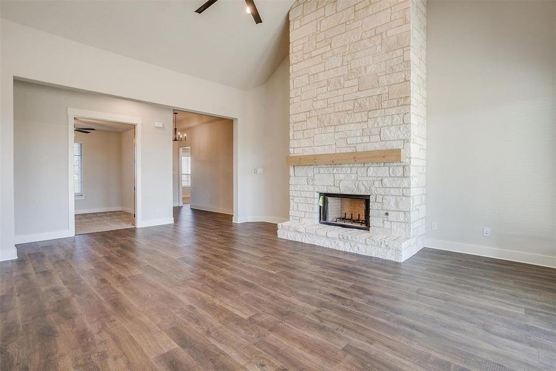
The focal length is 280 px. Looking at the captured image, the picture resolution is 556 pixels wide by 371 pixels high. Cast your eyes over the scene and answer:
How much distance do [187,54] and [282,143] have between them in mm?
2641

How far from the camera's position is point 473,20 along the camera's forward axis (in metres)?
3.91

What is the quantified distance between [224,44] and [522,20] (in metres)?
4.51

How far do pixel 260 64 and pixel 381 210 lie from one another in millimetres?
4066

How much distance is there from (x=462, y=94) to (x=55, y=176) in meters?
6.99

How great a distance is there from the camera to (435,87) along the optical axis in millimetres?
4234

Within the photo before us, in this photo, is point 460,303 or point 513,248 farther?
point 513,248

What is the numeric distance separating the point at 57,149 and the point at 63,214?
3.98ft

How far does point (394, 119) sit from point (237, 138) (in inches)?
155

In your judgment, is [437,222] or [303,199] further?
[303,199]

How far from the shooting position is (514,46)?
363cm

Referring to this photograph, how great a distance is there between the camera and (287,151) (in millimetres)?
6312

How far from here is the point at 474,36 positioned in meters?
3.91

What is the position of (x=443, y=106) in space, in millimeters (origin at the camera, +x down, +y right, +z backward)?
(-1193, 2489, -4180)

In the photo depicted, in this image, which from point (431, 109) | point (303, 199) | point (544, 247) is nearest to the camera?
point (544, 247)

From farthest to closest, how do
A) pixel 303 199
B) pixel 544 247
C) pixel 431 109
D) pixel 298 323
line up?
pixel 303 199
pixel 431 109
pixel 544 247
pixel 298 323

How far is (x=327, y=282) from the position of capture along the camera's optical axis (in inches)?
117

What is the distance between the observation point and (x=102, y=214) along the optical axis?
8148 mm

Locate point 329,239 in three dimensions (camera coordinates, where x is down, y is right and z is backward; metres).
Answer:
(0.85, 0.81, -4.38)

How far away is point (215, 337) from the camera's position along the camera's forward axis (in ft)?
6.43

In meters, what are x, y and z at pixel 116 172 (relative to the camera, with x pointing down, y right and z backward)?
(-0.41, -5.24, -9.03)

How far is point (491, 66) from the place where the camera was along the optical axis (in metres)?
3.79

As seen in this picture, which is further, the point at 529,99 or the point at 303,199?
the point at 303,199
